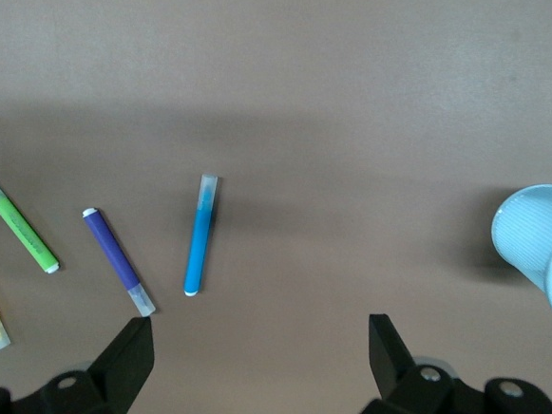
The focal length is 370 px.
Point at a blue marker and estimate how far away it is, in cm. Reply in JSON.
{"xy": [208, 180], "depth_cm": 36.4}
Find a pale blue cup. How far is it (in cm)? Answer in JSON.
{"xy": [540, 226], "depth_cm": 26.4}
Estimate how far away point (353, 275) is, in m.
0.365
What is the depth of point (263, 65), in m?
0.334
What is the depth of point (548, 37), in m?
0.294
